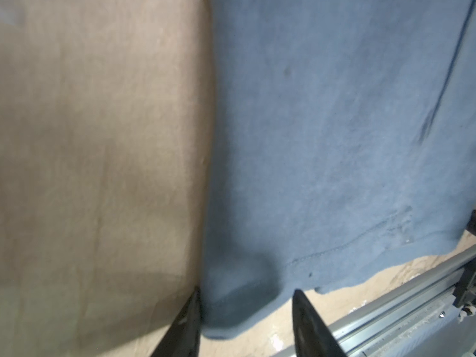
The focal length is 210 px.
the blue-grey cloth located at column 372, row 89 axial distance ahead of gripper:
0.021 m
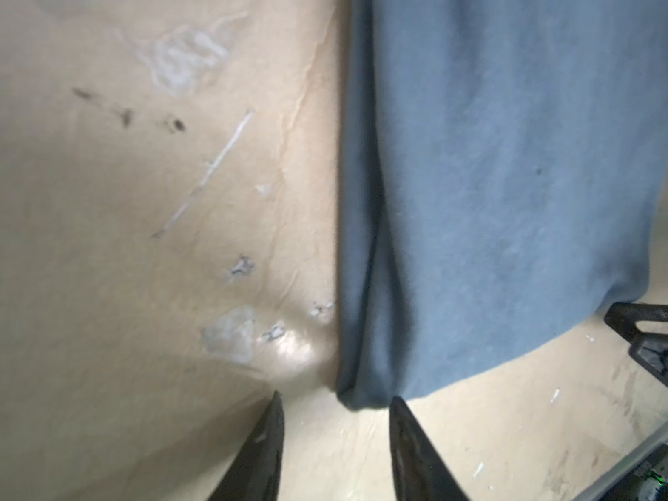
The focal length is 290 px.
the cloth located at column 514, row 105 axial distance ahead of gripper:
0.044 m
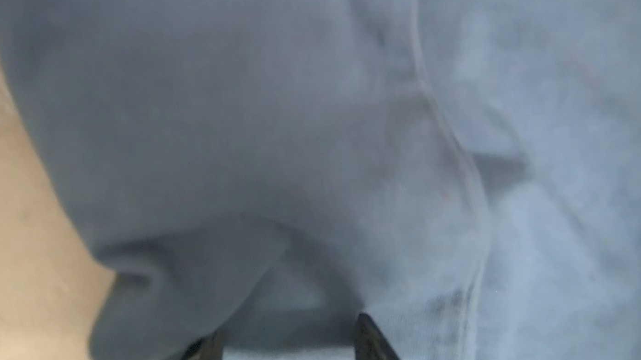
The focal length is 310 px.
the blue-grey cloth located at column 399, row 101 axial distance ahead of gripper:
0.023 m
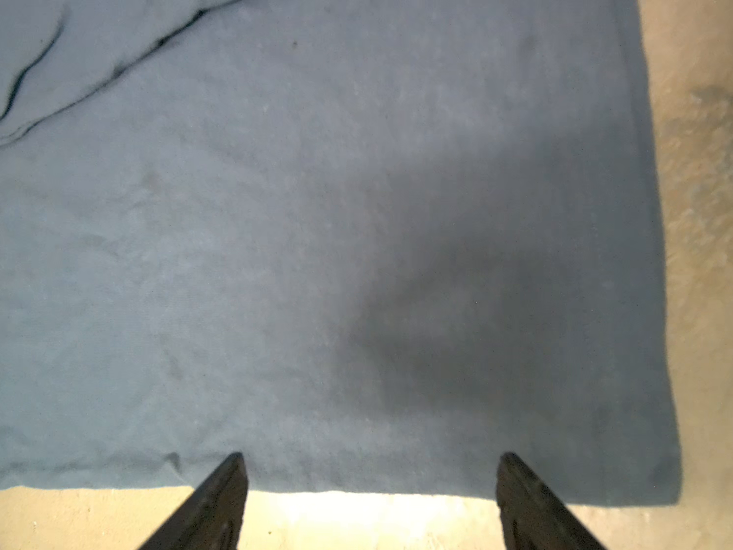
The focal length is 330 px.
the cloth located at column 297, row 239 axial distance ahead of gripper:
0.075 m
